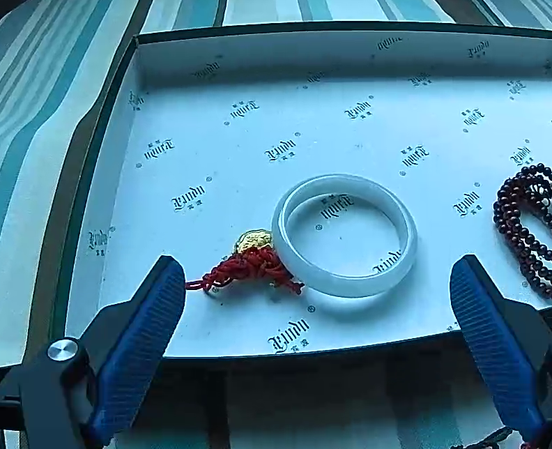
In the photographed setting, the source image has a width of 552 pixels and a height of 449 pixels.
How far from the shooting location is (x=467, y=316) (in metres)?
0.10

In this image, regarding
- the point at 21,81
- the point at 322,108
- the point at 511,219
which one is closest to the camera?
the point at 511,219

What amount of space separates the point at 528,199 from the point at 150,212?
0.21 metres

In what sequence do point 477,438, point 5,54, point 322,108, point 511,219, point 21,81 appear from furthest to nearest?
point 5,54 > point 21,81 > point 322,108 > point 511,219 > point 477,438

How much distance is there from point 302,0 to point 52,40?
0.828 ft

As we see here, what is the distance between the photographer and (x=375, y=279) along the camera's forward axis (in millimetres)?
181

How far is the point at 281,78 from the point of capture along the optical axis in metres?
0.28

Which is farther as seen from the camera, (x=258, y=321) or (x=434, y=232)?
(x=434, y=232)

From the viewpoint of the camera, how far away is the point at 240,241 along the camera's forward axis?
0.669 feet

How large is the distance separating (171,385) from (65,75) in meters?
0.28

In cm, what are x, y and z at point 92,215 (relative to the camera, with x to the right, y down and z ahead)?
(-9.1, -0.2, 19.8)

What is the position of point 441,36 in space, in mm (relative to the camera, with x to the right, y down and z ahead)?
(117, -132, 267)

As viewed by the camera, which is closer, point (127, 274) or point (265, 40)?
point (127, 274)

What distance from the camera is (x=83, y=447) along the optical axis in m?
0.06

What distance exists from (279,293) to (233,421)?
6.2 centimetres

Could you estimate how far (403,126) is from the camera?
0.25 metres

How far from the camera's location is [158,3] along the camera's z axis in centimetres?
38.7

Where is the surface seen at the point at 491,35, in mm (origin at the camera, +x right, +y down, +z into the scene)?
(159, -136, 264)

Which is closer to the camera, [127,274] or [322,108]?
[127,274]

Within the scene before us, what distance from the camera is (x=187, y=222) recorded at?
0.713ft

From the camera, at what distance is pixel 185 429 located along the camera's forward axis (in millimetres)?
162

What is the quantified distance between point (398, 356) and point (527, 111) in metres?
0.20

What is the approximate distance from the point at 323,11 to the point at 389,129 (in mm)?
155
